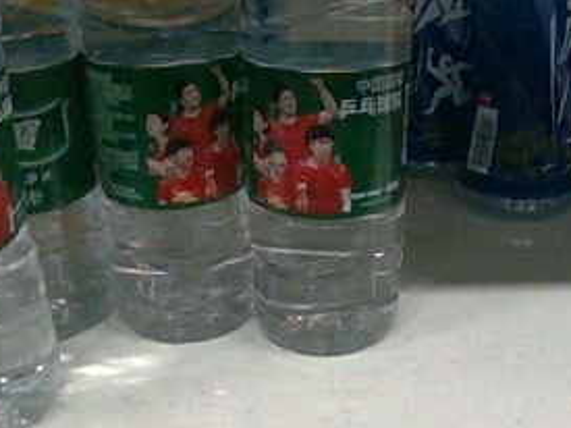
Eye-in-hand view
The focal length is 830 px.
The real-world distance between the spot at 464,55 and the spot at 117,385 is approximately 0.282m.
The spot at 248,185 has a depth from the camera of 0.327m.
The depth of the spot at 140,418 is 0.303m.
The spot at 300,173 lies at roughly 0.302m from the camera.
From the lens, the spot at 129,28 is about 0.300m away.
